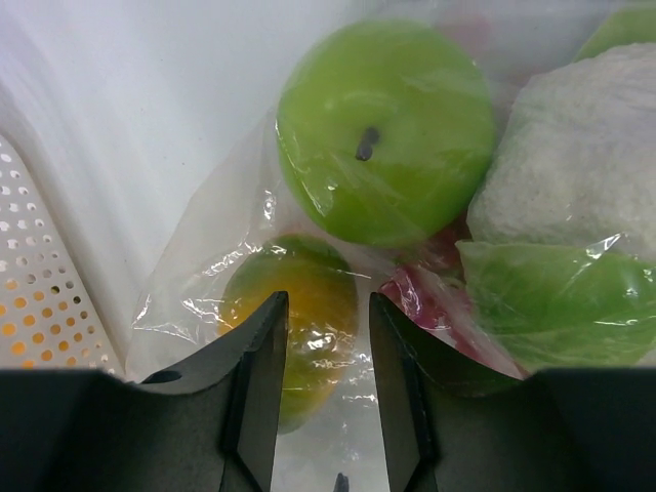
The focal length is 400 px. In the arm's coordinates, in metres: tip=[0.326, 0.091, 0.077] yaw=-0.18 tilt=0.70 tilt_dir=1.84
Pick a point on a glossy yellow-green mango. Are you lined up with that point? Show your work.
Glossy yellow-green mango: pixel (301, 265)
Where the gripper would land if lowered vertically: (359, 270)
Error right in the image ≈ -0.022 m
Error up in the image ≈ 0.005 m
Image right, in the arm's axes = (cos(yaw), sin(yaw)) = (cos(-0.18), sin(-0.18)) = (0.984, -0.179)
Image up, in the arm's axes = (-sin(yaw), cos(yaw)) = (0.179, 0.984)
Move = error right · image right + error up · image up = -0.022 · (0.984, -0.179) + 0.005 · (0.179, 0.984) = (-0.021, 0.009) m
Target = tip + move = (0.326, 0.091) + (-0.021, 0.009) = (0.305, 0.100) m
Length of the move = √((-0.021)² + 0.009²) = 0.023 m
Lined up (within 0.02 m)? 0.023 ≥ 0.02, so no
